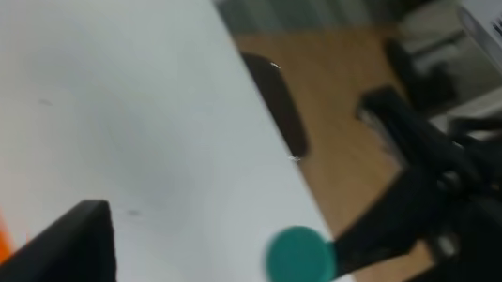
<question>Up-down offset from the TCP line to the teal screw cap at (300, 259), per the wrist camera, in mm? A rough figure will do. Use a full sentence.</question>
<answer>In the tool frame, the up-or-down offset from the tool line to the teal screw cap at (300, 259) is 49 millimeters down.</answer>
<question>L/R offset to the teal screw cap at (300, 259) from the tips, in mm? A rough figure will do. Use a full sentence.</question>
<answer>The sideways correction needed to align the end effector with the teal screw cap at (300, 259) is 7 millimeters right.</answer>
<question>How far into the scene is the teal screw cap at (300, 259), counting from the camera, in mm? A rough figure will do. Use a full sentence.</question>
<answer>The teal screw cap at (300, 259) lies at roughly 193 millimeters from the camera.</answer>
